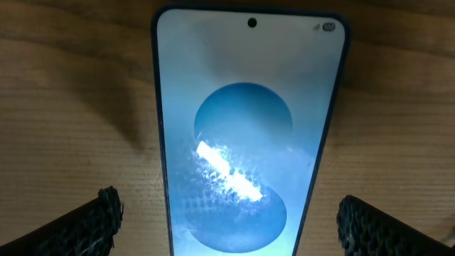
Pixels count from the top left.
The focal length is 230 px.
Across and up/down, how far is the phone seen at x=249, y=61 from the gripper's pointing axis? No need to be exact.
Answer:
To center the phone seen at x=249, y=61 on the tool axis, the gripper moves 0.01 metres right and 0.06 metres up.
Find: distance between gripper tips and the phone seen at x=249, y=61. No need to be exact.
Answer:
The gap from the gripper tips to the phone seen at x=249, y=61 is around 0.06 metres.
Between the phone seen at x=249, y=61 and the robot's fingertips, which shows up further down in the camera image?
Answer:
The robot's fingertips are further down in the camera image.
